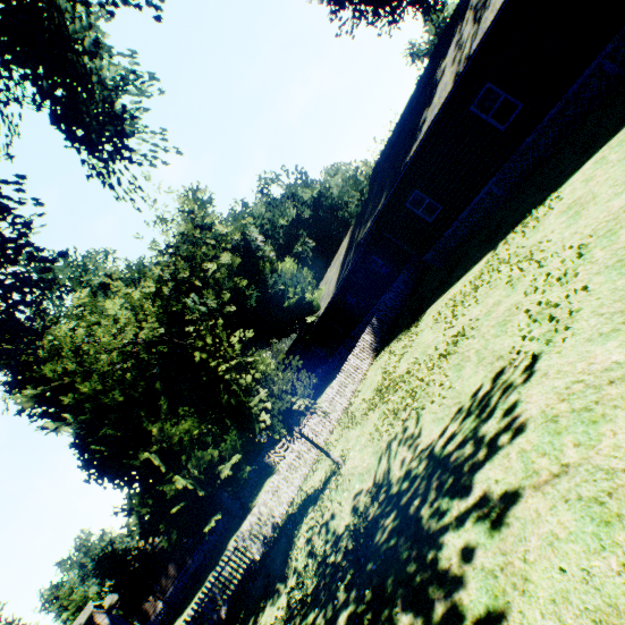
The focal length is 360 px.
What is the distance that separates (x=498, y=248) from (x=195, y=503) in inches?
966

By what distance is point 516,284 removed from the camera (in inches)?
349

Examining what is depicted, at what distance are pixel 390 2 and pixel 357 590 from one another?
3607 cm

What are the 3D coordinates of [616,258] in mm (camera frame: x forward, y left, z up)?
(5851, -4759, 834)

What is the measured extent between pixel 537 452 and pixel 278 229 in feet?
132

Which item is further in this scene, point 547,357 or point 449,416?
point 449,416

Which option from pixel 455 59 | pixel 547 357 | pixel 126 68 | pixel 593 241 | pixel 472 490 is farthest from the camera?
pixel 126 68

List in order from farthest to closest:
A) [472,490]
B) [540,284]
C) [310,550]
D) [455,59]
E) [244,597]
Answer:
[455,59], [244,597], [310,550], [540,284], [472,490]

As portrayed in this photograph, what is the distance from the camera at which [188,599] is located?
2539 centimetres

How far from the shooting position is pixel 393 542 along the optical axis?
6355 mm

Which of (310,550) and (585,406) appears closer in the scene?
(585,406)

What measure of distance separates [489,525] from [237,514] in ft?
90.3

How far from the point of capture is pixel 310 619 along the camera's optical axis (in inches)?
291

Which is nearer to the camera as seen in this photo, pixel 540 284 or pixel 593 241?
pixel 593 241

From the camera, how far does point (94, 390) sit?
25696mm

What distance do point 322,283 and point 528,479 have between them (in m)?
35.2

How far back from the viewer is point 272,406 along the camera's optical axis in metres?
12.2

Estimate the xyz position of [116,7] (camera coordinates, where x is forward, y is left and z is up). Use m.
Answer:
(12.33, 6.44, 9.94)

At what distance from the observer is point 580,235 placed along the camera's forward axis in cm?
752

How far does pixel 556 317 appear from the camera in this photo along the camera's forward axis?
6286mm

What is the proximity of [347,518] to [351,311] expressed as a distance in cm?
2418

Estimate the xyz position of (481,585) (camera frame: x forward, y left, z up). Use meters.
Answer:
(3.93, -1.89, -3.06)

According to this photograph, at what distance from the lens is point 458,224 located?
59.9 ft
